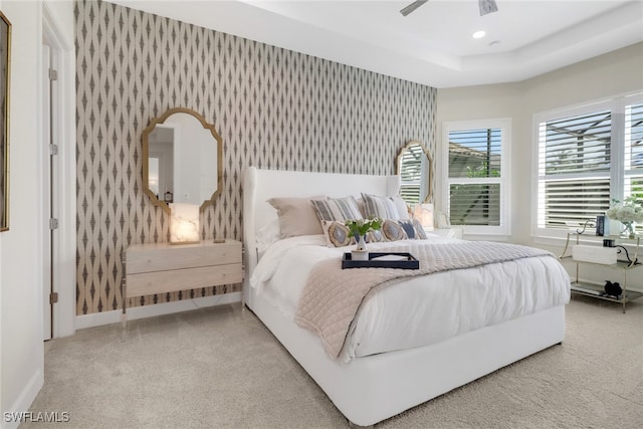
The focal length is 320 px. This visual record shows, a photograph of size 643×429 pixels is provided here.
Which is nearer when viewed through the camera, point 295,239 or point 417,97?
point 295,239

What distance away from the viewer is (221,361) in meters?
2.07

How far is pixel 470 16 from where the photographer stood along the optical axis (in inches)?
125

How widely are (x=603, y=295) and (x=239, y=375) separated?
3.55m

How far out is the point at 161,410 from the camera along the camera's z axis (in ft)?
5.18

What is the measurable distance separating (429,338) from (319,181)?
2270 millimetres

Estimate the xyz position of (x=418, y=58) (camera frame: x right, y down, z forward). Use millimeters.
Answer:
(1123, -1804, 3660)

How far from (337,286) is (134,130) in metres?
2.38

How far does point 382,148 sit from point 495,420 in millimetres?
3275

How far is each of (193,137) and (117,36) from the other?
100 centimetres

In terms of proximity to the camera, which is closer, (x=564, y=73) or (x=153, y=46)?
(x=153, y=46)

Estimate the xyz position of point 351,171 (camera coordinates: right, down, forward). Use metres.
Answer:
(0.37, -0.54, 3.96)

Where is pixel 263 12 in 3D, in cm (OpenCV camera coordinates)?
(-51, -178, 278)

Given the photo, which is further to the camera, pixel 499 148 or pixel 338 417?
pixel 499 148

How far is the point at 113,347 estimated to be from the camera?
226cm

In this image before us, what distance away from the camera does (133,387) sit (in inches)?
69.8

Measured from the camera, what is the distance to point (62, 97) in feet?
8.02

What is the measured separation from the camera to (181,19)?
115 inches

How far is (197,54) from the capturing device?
303 centimetres

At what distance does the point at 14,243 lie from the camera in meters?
1.48

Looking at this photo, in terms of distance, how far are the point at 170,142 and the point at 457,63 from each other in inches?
139

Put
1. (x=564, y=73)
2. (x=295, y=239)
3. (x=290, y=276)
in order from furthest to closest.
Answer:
(x=564, y=73)
(x=295, y=239)
(x=290, y=276)

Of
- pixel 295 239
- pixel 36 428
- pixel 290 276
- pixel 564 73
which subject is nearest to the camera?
pixel 36 428
